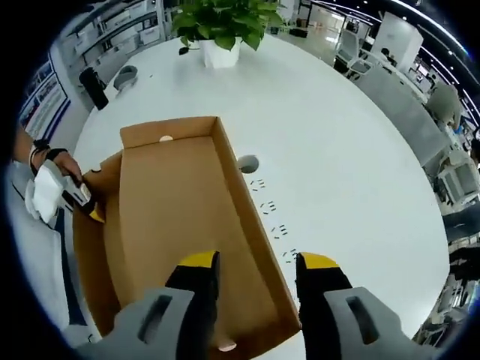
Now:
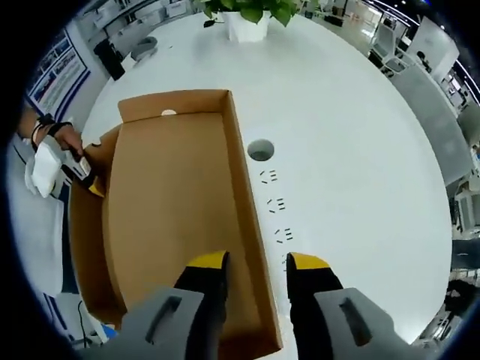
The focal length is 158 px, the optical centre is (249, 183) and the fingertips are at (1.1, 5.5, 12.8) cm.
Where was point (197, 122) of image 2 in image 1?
[192, 146]
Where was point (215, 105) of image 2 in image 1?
[206, 130]
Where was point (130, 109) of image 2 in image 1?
[130, 136]
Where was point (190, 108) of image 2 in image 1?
[184, 133]
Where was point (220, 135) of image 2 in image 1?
[214, 156]
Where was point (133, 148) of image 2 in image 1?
[138, 170]
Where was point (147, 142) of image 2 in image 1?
[150, 165]
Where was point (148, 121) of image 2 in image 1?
[147, 147]
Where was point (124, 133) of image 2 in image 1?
[126, 158]
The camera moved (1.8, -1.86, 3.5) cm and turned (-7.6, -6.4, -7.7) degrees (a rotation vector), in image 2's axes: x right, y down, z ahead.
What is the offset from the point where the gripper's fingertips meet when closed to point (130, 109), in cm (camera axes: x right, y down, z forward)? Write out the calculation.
In image 1: (130, 136)
Lens distortion: too large to triangulate
Depth ≈ 15.5 cm
Right of the camera ≈ -16.7 cm
Down from the camera ≈ -10.3 cm
Offset = (right, down, depth) - fingertips = (-16.7, -10.3, 15.5) - (1.1, 5.5, 12.8) = (-17.8, -15.8, 2.7) cm
Would the fingertips close on that exact spot? no
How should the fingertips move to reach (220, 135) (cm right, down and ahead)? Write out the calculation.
In image 1: (214, 156)
Lens distortion: small
Without the rotation = (214, 156) rotated by (7.6, 6.4, 7.7) degrees = (237, 131)
Disparity in x = 237 - 220 = 17 px
Pixels from centre = 237 - 249 = -12 px
Depth = (focal length * move right - pixels from centre * move ahead) / disparity = (158 * 1.8 - (-12) * 3.5) / 17 = (284.4 - (-42)) / 17 = 326.4 / 17 = 19.2 cm
Right of the camera ≈ -3.7 cm
Down from the camera ≈ -6.1 cm
Offset = (right, down, depth) - fingertips = (-3.7, -6.1, 19.2) - (1.1, 5.5, 12.8) = (-4.8, -11.6, 6.4) cm
Would the fingertips close on that exact spot? no
